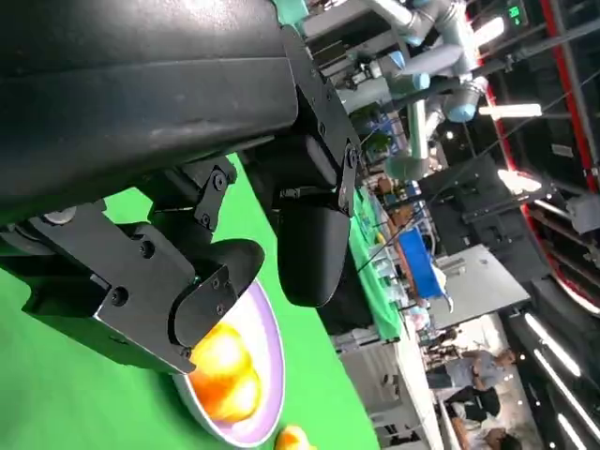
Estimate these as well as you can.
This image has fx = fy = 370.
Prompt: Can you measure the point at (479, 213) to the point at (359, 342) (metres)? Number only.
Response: 1.65

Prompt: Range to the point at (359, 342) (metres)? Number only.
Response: 1.20

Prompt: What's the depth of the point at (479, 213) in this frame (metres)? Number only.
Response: 2.44

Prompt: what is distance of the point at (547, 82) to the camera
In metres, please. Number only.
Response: 4.99

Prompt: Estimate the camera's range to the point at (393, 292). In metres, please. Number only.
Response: 1.20

